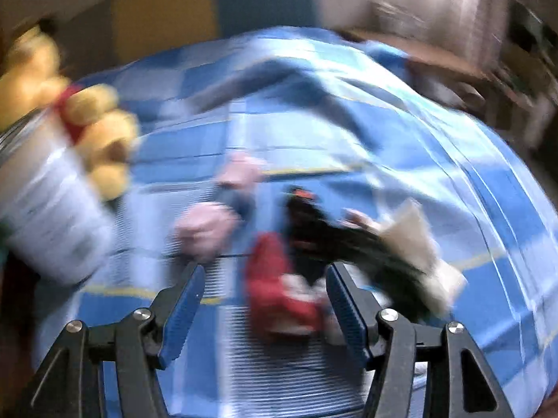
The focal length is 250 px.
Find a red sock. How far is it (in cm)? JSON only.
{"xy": [282, 304], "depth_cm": 16.3}
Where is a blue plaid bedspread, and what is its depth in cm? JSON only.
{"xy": [313, 104], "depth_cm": 39.5}
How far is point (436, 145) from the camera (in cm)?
33.0
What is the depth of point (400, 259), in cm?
17.3
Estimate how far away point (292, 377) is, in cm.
15.5
